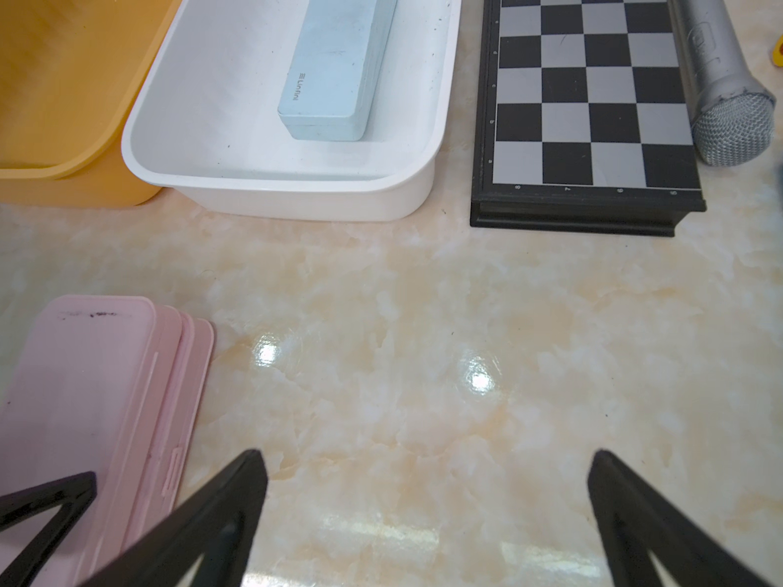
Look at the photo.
In the left-right direction, the chessboard seen at (585, 157) is displaced from the claw by 0.12m right.
Distance from the claw tips to the light blue pencil case seen at (325, 106) is estimated at 0.26m.
The separation between the fingertips and the white bin seen at (209, 143) measures 0.36m.
Before approaching the silver microphone seen at (731, 104), the arm must first move 0.22m right and 0.09m up.
The fingertips would draw level with the silver microphone seen at (731, 104) after a forward move of 0.21m.
In end-effector coordinates, the vertical delta from the gripper's pointing axis to the chessboard seen at (585, 157) is 0.06m up.
Measured along the approach axis, the fingertips are short of the chessboard seen at (585, 157) by 0.20m.
